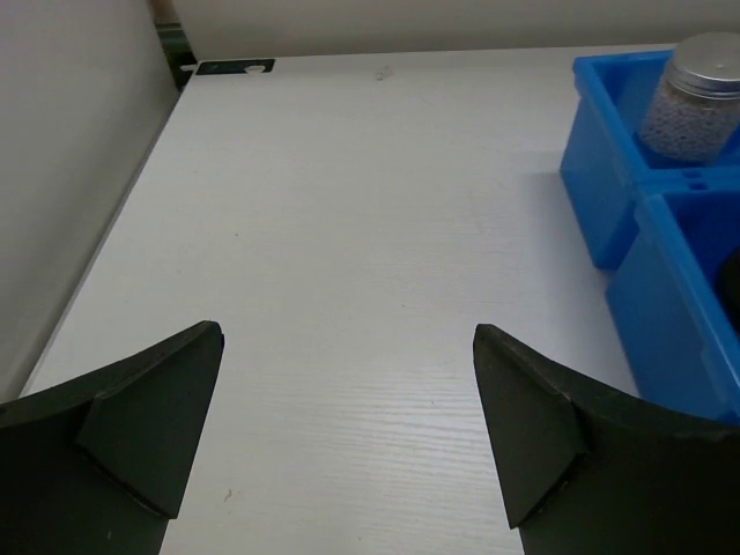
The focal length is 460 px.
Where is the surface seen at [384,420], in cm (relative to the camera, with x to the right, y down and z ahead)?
(1.7, 10.1, 33.1)

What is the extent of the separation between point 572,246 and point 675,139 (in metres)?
0.114

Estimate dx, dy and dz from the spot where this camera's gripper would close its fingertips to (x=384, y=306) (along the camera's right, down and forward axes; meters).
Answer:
(0.025, 0.005, 0.237)

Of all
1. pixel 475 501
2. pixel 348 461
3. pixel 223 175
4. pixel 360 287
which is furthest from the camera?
pixel 223 175

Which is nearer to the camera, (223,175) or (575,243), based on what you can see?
(575,243)

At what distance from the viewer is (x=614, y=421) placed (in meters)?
0.068

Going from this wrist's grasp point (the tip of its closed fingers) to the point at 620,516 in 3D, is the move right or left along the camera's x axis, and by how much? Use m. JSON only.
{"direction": "right", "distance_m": 0.043}

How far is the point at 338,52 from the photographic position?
2.112ft

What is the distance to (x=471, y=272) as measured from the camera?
1.308 feet

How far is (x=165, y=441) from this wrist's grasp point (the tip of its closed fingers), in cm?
6.2

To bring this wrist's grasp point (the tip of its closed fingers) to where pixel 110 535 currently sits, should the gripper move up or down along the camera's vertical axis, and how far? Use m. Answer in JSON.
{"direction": "down", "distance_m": 0.033}

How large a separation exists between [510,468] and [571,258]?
1.078ft

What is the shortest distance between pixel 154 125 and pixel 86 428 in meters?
0.637

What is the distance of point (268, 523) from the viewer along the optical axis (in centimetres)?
29.9

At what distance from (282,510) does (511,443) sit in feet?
0.788

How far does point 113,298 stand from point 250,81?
0.353 meters

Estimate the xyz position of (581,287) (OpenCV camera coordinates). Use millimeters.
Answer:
(184, 5, 379)

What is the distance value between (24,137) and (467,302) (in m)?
0.433

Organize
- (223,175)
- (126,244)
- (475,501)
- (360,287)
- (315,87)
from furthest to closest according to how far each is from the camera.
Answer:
(315,87)
(223,175)
(126,244)
(360,287)
(475,501)

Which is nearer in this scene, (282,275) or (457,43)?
(282,275)

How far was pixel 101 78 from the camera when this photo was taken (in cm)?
51.4

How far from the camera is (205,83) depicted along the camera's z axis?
2.015ft

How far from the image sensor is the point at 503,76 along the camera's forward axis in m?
0.562

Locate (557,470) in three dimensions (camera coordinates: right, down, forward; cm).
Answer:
(3.6, 3.5, 8.3)

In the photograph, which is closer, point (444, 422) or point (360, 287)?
point (444, 422)

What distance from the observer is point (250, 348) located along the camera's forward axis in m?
0.375

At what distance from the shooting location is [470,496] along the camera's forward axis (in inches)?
11.66
